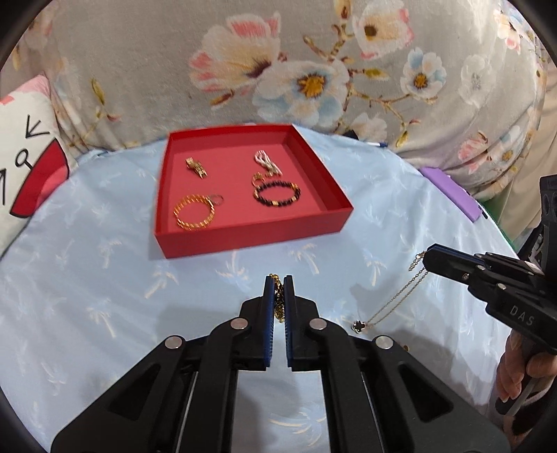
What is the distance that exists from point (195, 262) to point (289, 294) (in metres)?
0.169

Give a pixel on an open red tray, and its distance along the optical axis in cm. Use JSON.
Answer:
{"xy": [251, 239], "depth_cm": 24.8}

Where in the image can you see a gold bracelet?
[194, 213]

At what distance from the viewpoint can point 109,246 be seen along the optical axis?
0.727 ft

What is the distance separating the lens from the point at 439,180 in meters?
0.536

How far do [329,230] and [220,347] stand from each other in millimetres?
246

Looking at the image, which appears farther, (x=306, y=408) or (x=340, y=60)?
(x=340, y=60)

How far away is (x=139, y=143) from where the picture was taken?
0.408m

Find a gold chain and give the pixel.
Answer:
(277, 300)

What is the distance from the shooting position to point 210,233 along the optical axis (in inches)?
8.58

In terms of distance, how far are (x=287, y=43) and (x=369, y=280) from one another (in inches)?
17.51

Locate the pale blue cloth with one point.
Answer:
[87, 279]

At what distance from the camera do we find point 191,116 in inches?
16.08

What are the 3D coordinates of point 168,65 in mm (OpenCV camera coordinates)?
(-216, -315, 291)

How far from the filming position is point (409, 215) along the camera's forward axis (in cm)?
37.0

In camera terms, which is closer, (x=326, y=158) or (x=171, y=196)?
(x=171, y=196)

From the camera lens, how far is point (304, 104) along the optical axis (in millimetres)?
441

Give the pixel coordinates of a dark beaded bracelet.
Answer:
[277, 194]

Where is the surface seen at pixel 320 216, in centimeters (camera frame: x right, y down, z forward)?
(5.1, -1.1, 25.6)

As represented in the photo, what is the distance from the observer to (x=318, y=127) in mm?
506

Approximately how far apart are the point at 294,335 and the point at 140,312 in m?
0.186

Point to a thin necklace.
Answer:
(393, 300)
